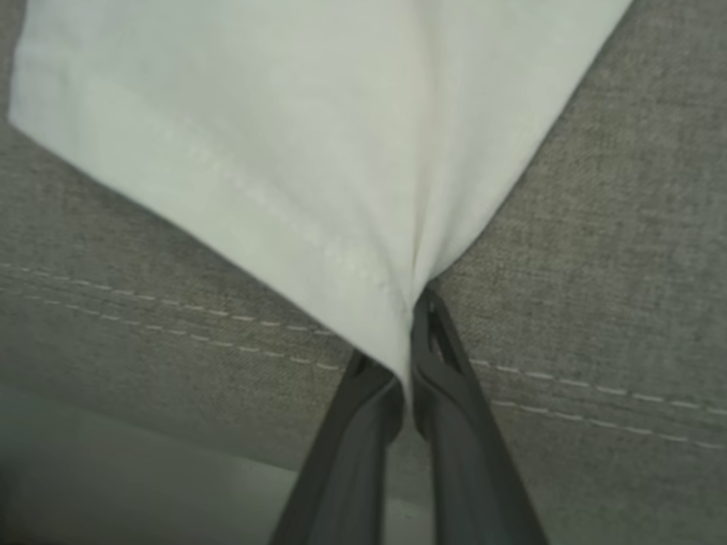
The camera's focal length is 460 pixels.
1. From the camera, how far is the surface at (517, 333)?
4 in
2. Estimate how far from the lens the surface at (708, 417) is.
3 in
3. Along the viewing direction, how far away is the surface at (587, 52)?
3 in
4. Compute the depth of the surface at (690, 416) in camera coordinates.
3 in
